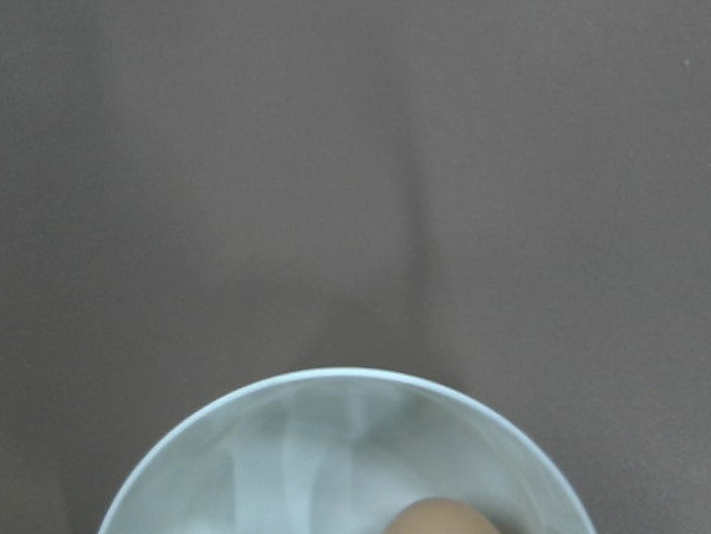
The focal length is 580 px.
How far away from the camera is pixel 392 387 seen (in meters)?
0.166

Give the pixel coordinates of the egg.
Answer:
(444, 529)

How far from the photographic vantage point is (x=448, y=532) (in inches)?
5.76

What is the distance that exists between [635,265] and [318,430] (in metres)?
0.107

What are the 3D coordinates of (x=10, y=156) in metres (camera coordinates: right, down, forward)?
(-0.106, -0.034, 0.177)

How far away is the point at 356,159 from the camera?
17.5 centimetres

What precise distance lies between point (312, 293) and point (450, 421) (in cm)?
5.5

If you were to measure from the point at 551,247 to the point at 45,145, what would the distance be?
0.157 metres

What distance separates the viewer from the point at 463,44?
0.174 metres

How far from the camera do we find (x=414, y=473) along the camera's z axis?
0.564 feet

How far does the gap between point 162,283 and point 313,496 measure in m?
0.078

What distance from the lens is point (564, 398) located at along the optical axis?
17.5 centimetres

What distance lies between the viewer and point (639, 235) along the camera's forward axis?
0.569 feet

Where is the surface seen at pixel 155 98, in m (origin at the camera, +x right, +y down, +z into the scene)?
(-0.061, -0.051, 0.176)

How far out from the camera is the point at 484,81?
0.174m
